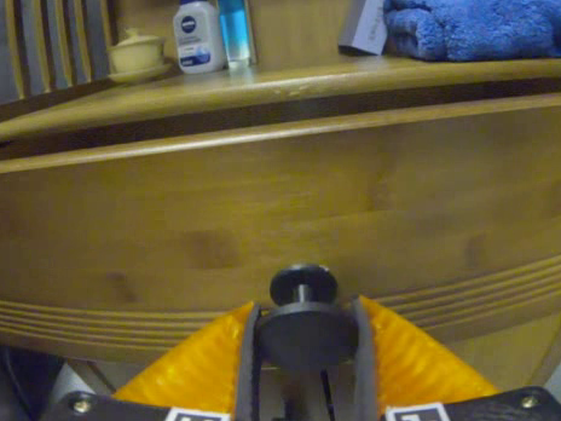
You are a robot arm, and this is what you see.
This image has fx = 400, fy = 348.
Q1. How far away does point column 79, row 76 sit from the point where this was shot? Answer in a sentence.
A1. In this image, the depth of point column 79, row 76 is roughly 17.7 inches.

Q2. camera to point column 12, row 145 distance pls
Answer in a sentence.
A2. The camera depth at point column 12, row 145 is 9.8 inches.

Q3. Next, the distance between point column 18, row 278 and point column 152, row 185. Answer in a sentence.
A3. From point column 18, row 278 to point column 152, row 185 it is 4.3 inches.

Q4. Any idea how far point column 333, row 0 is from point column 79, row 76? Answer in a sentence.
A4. Point column 79, row 76 lies at a distance from point column 333, row 0 of about 15.0 inches.

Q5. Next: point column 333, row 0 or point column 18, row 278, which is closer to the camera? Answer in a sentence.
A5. Between point column 333, row 0 and point column 18, row 278, the one closer to the camera is point column 18, row 278.

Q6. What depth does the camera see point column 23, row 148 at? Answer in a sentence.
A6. From where the picture was taken, point column 23, row 148 is about 9.9 inches away.

